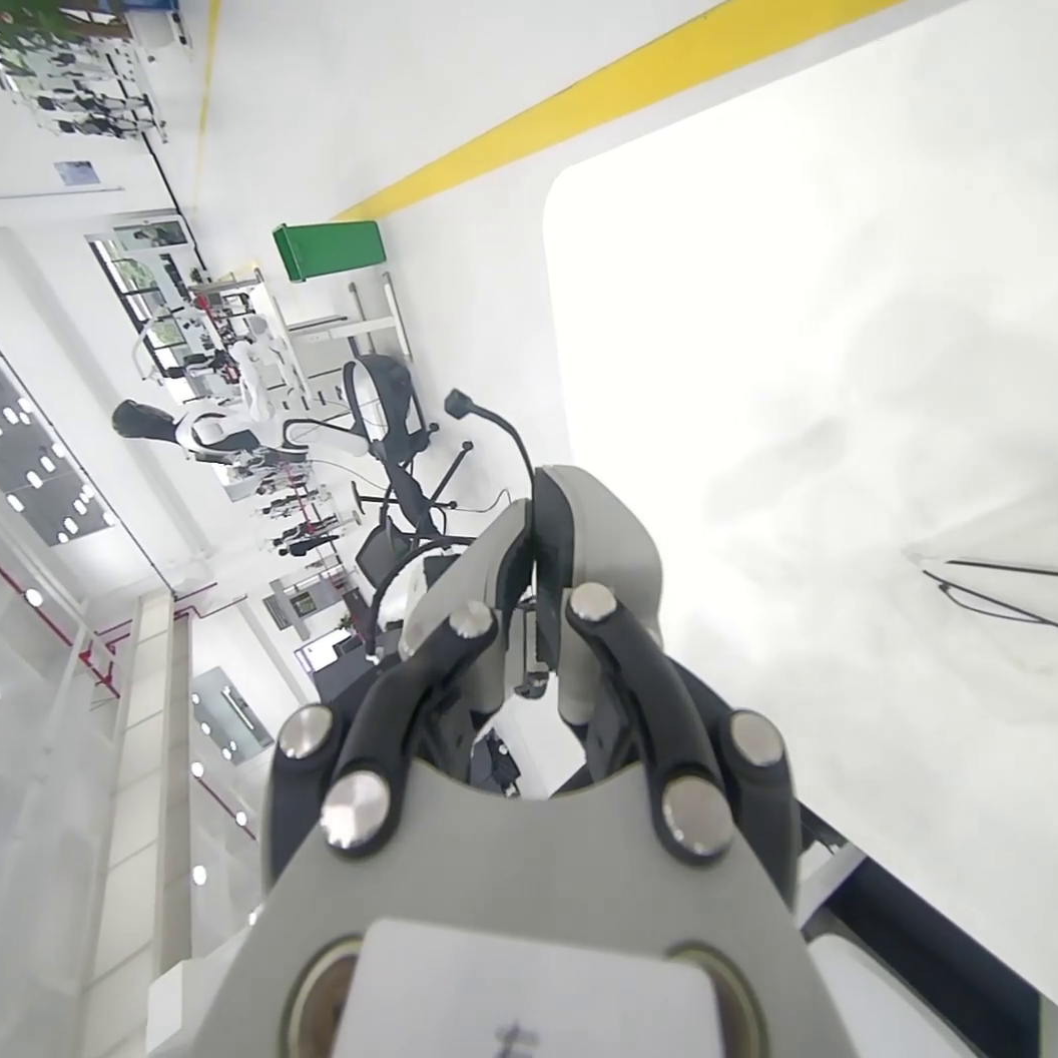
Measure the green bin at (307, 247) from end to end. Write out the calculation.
True size ≈ 49.1 cm
Opposite edges: (280, 255), (378, 233)
Size in pixels = √((378 − 280)² + (255 − 233)²) = 100 px
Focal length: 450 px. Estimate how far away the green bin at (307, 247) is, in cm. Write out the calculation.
Distance = focal length × true size / size in pixels = 450 × 49.1 / 100 = 220.9 cm
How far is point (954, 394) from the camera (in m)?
0.23
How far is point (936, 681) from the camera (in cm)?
29.6
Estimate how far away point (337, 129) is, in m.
2.25
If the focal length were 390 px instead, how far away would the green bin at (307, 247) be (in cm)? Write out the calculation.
Distance = focal length × true size / size in pixels = 390 × 49.1 / 100 = 191.5 cm
